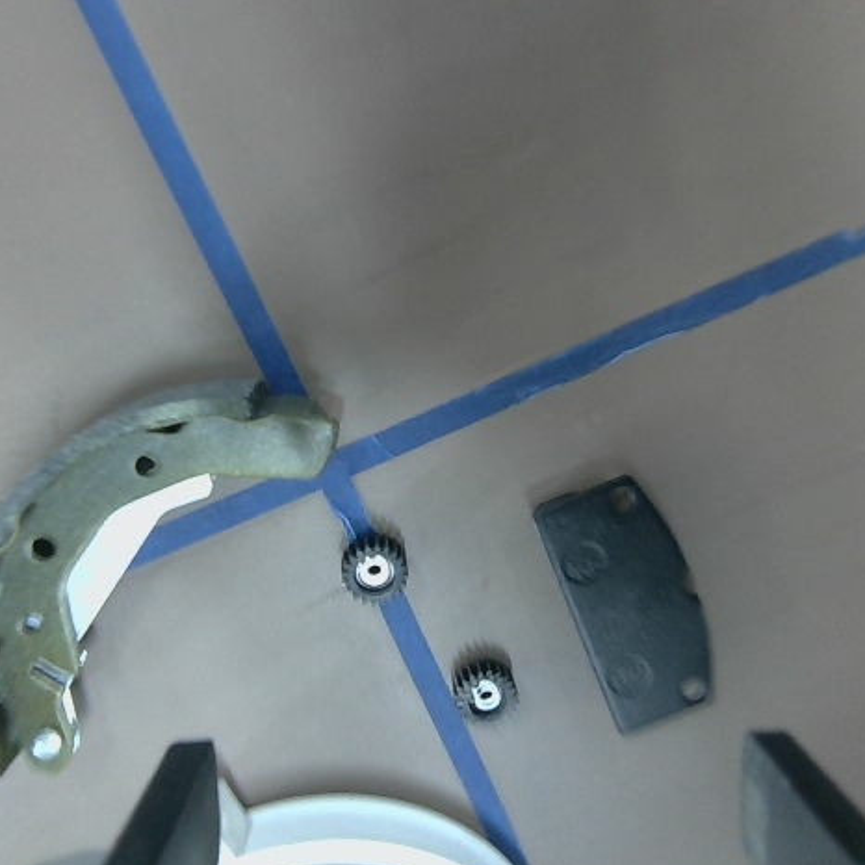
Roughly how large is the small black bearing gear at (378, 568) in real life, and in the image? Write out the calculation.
True span ≈ 2.2 cm
Opposite edges: (342, 568), (407, 568)
Span in the image = 407 - 342 = 65 px
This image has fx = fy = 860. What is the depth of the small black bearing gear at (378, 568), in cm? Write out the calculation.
Depth = focal length × true span / span in the image = 860 × 2.2 / 65 = 29.1 cm
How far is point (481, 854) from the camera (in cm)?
31.9
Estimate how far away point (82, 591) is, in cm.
27.4
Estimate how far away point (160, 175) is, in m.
0.262
